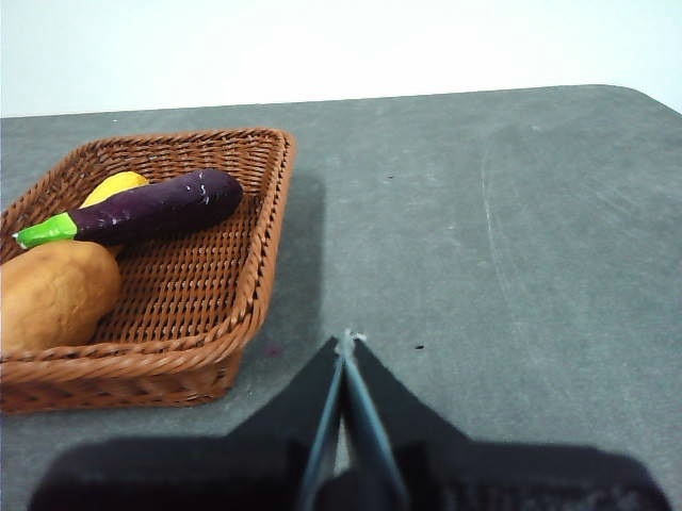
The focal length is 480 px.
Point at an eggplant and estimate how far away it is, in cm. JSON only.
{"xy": [188, 202], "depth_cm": 35.9}
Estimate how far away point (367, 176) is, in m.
0.503
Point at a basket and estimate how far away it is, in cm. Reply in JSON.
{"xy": [166, 348], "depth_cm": 21.5}
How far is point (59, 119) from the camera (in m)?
0.711
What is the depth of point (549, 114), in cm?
62.9
